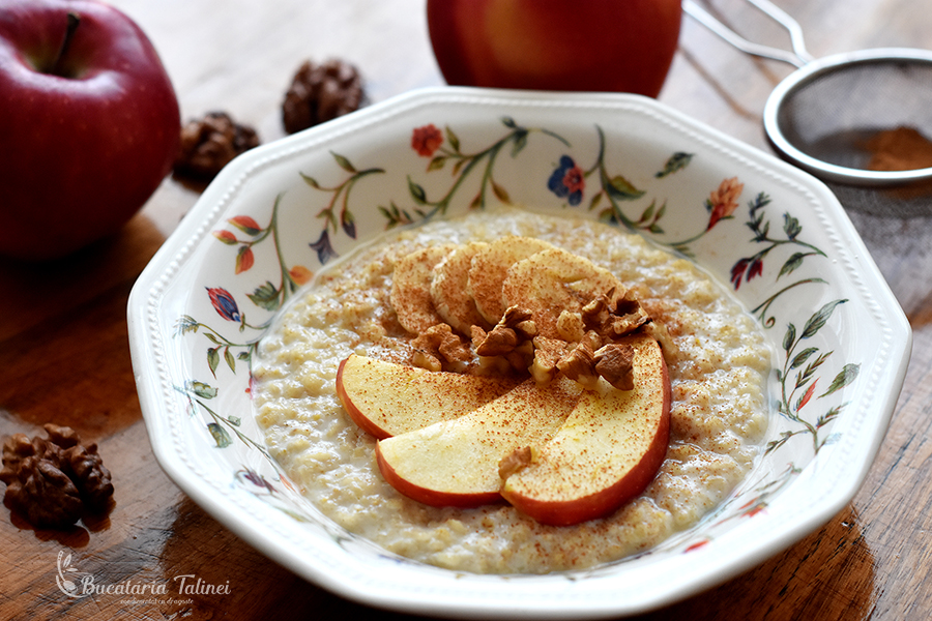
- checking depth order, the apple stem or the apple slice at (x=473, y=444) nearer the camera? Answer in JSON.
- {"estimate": "apple slice"}
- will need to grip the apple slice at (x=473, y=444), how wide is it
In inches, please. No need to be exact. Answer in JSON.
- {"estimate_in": 1}
